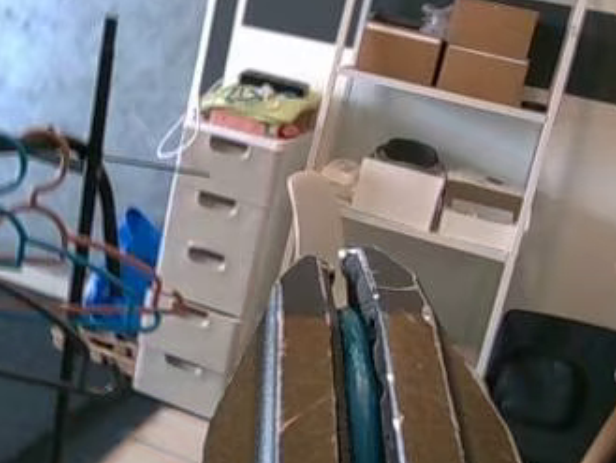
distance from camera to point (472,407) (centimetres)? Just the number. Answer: 7.9
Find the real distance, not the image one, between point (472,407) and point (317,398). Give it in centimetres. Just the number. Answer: 1.6
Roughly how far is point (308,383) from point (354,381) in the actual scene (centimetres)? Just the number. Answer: 0.6
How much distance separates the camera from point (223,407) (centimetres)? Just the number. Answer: 7.9
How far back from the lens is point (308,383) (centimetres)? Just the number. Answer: 7.6
